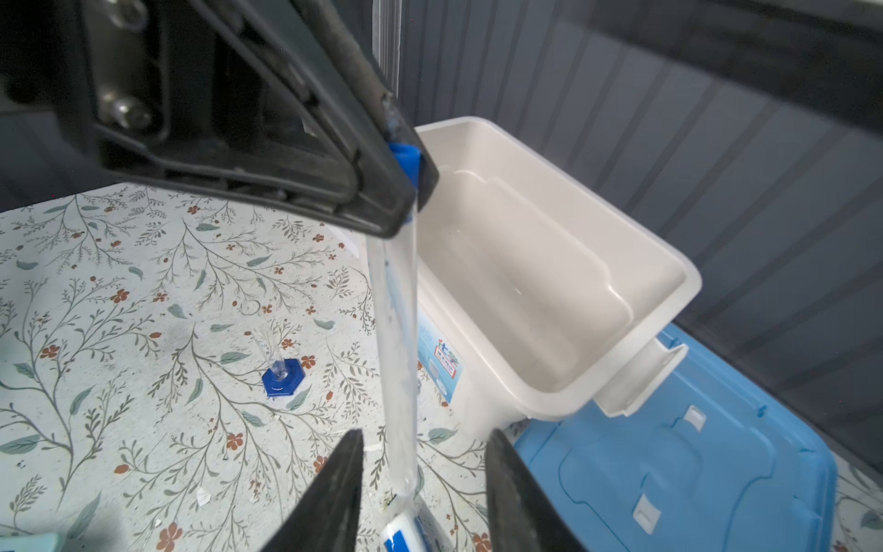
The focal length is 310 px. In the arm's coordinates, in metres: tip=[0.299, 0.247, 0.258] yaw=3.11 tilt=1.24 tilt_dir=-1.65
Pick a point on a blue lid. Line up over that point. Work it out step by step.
Blue lid: at (722, 474)
Spot straight below the gripper: (384, 534)
Offset right in the image: about 0.358 m
Offset up in the image: about 0.049 m
Image right, in the arm's axes = (cos(yaw), sin(yaw)) = (cos(3.11), sin(3.11)) = (-1.000, 0.032)
Image up, in the arm's axes = (-sin(yaw), cos(yaw)) = (-0.032, -1.000)
Move = offset right * image right + offset up * image up = 0.358 * (-1.000, 0.032) + 0.049 * (-0.032, -1.000) = (-0.360, -0.038) m
Target = tip + move = (0.299, 0.247) + (-0.360, -0.038) = (-0.061, 0.209) m
Distance to move = sqrt((-0.360)^2 + (-0.038)^2) = 0.362 m
Lined up before moving (within 0.02 m)? 0.362 >= 0.02, so no
